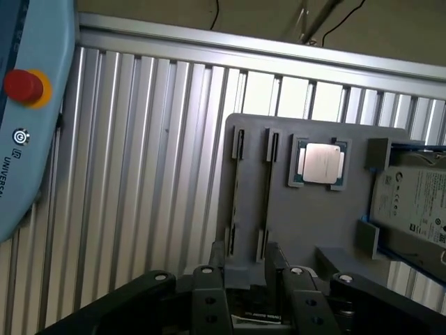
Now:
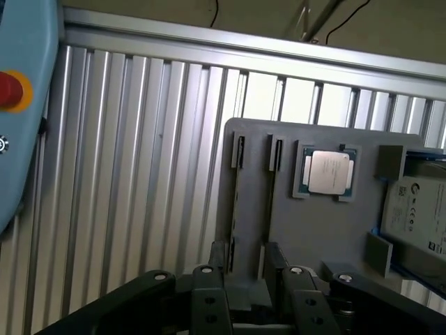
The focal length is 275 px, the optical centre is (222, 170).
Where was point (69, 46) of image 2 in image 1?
[83, 47]
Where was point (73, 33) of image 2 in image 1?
[87, 35]
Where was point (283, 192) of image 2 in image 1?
[280, 181]
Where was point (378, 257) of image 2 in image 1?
[366, 241]
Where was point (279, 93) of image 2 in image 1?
[275, 91]
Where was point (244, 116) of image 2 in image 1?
[244, 112]
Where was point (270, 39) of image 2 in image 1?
[267, 41]
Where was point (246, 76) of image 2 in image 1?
[245, 75]
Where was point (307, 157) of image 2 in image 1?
[301, 149]
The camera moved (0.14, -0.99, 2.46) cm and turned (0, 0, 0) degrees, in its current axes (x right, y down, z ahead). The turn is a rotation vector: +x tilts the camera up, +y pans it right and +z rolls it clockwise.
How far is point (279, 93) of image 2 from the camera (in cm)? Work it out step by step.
Match in image 1: (275, 91)
Lens distortion: small
Corrected for the turn = (275, 91) rotated by (0, 0, 0) degrees = (275, 91)
Parallax in x = 275 − 279 = -4 px, too small to triangulate
Depth ≈ 29.0 cm
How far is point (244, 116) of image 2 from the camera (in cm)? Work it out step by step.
Match in image 1: (244, 112)
Lens distortion: small
Corrected for the turn = (244, 112) rotated by (0, 0, 0) degrees = (244, 112)
Parallax in y = 112 − 116 = -4 px, too small to triangulate
Depth ≈ 28.8 cm
